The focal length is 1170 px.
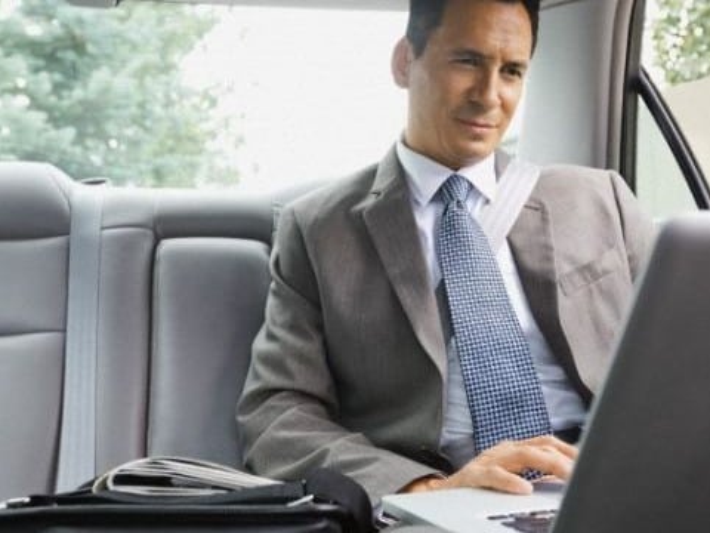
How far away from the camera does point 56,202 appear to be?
206 cm

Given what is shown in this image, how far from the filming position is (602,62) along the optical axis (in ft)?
7.73

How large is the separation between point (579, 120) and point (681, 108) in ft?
0.66

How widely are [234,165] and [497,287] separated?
856mm

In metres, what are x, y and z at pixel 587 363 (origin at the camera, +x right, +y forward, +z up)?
(0.36, 1.79, -0.15)

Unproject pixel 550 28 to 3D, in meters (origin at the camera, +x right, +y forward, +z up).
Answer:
(0.40, 2.39, 0.48)

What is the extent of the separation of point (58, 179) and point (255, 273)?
390mm

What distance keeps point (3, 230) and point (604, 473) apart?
5.36ft

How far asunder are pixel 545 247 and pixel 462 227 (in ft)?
0.47

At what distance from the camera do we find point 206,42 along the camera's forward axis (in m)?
2.36

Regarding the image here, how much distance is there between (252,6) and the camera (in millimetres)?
2192

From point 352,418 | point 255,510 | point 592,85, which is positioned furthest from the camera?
point 592,85

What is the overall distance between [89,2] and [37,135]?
54 centimetres

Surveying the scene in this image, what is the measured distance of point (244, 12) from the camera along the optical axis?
2204 mm

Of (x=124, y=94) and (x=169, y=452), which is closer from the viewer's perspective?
(x=169, y=452)

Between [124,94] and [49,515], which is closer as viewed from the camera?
[49,515]

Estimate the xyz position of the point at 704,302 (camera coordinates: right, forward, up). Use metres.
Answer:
(0.16, 0.55, -0.02)

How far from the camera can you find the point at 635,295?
55 cm

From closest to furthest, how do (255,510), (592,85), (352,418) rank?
(255,510)
(352,418)
(592,85)

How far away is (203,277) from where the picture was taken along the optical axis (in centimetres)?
205

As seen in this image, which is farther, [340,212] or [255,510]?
[340,212]

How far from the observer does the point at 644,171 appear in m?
2.42

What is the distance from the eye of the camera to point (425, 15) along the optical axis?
6.40ft
